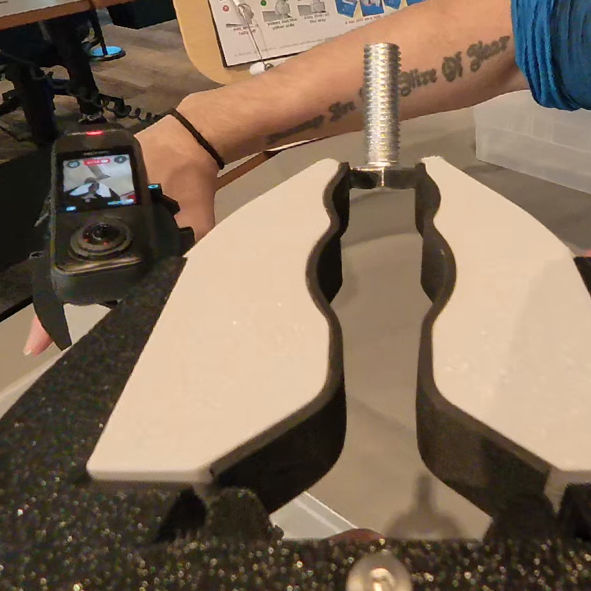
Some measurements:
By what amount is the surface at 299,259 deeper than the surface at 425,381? 0.022 meters
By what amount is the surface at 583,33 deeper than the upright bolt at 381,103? 0.203 meters
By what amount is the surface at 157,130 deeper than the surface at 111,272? 0.117 meters
